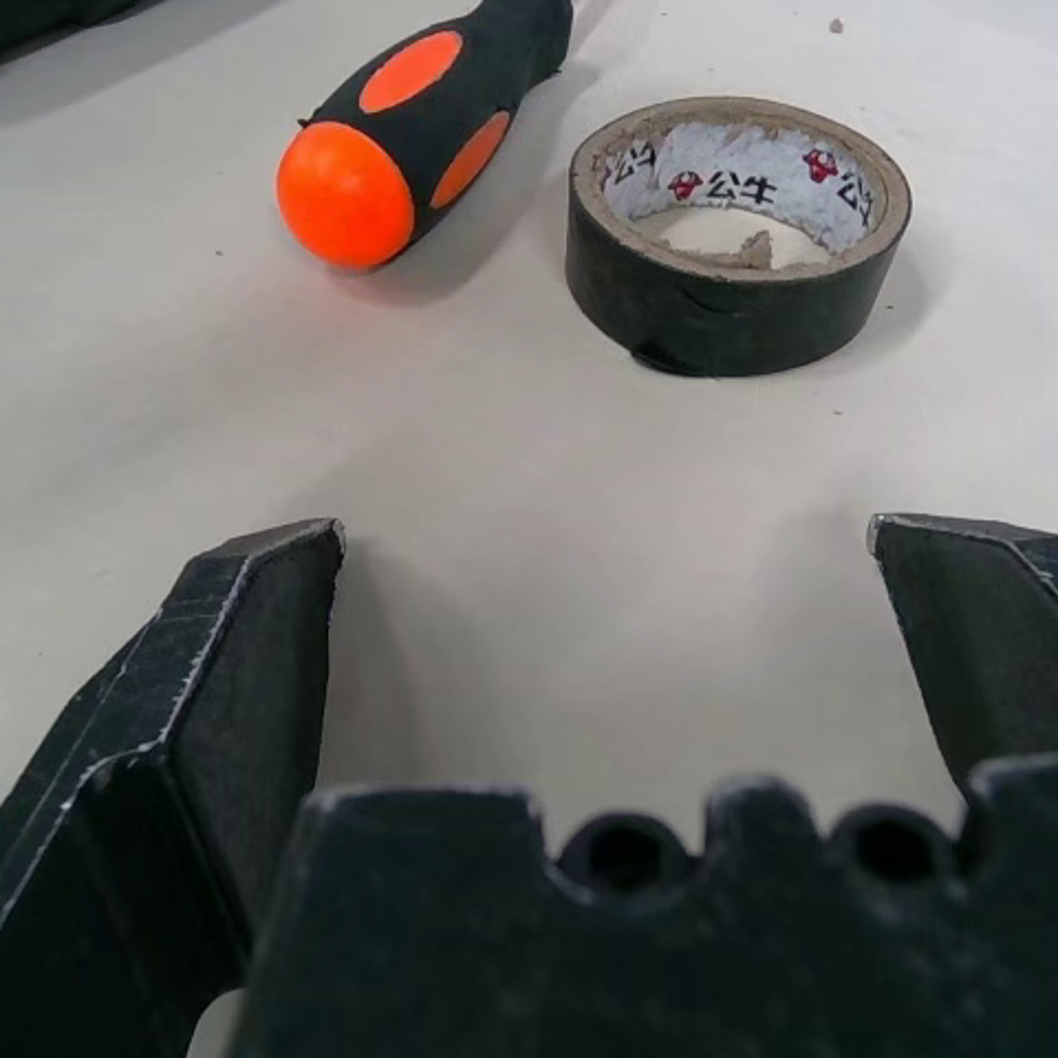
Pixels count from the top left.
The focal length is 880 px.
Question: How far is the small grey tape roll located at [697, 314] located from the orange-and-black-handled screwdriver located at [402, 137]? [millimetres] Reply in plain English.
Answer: The small grey tape roll located at [697, 314] and the orange-and-black-handled screwdriver located at [402, 137] are 51 millimetres apart.

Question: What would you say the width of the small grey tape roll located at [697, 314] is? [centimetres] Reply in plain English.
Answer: The small grey tape roll located at [697, 314] has a width of 4.7 centimetres.

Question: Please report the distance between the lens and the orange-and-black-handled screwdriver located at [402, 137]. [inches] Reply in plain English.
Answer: From where the picture was taken, the orange-and-black-handled screwdriver located at [402, 137] is about 5.1 inches away.

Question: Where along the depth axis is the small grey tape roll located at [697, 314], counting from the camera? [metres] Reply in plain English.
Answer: The camera sees the small grey tape roll located at [697, 314] at a depth of 0.125 metres.

